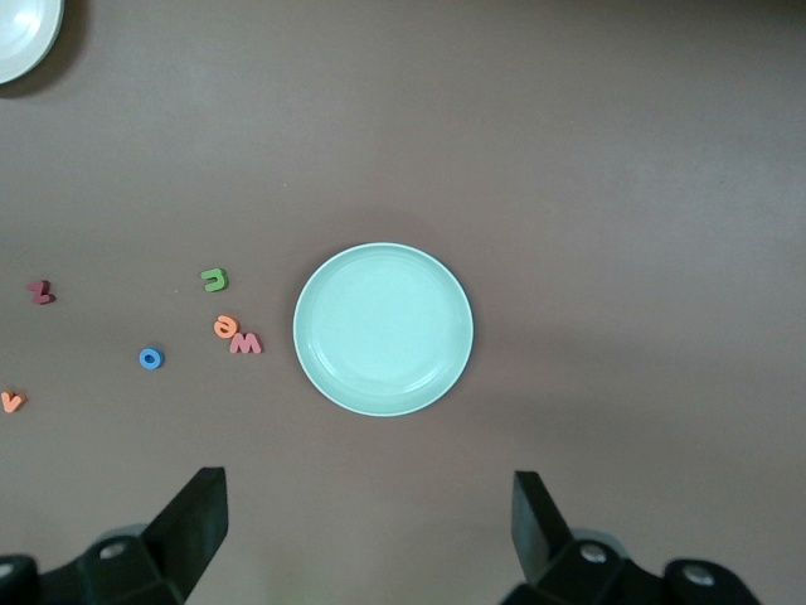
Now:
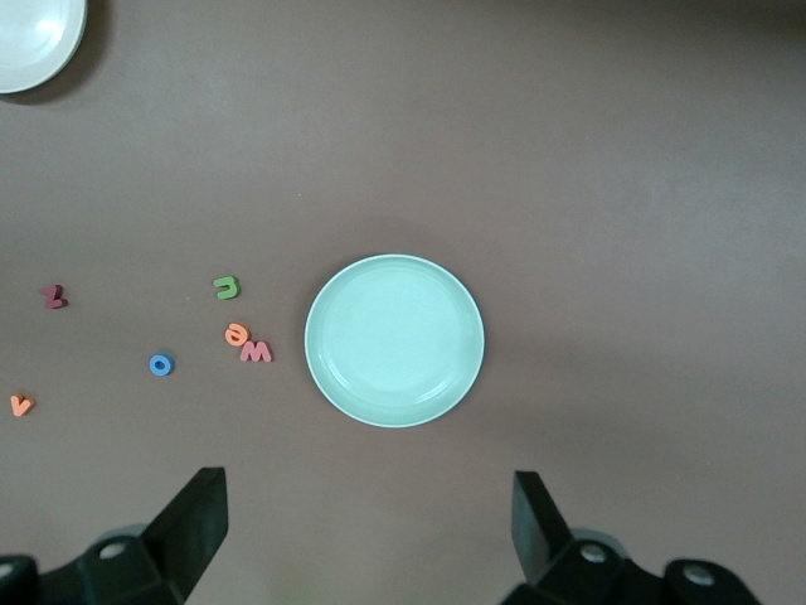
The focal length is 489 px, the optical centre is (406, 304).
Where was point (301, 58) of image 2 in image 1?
[283, 46]
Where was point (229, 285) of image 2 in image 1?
[217, 277]
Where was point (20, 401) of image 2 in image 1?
[11, 397]
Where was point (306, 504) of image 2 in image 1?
[300, 495]
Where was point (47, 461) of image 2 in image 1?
[39, 457]
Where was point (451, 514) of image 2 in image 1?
[444, 502]
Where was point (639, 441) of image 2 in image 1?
[630, 426]
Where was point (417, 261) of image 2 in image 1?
[404, 249]
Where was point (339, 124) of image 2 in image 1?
[323, 112]
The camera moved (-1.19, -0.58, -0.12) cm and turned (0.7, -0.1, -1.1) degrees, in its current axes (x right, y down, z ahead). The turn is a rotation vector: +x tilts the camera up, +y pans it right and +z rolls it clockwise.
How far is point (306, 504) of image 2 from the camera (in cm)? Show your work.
Match in image 1: (300, 495)
Lens distortion: small
With the camera's turn undone = (300, 495) rotated by (-0.7, 0.1, 1.1) degrees = (297, 500)
Parallax in x = 297 − 306 = -9 px, too small to triangulate
Depth by eye ≈ 60.7 cm
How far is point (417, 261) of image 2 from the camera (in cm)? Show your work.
Match in image 1: (404, 249)
Lens distortion: small
With the camera's turn undone = (404, 249) rotated by (-0.7, 0.1, 1.1) degrees = (406, 255)
Parallax in x = 406 − 417 = -11 px
Pixels from centre = 406 − 406 = 0 px
Depth = (focal length × move right − pixels from centre × move ahead) / parallax = (489 × (-1.19) − 0 × (-0.12)) / (-11) = (-581.91 − 0) / (-11) = -581.91 / (-11) = 52.9 cm
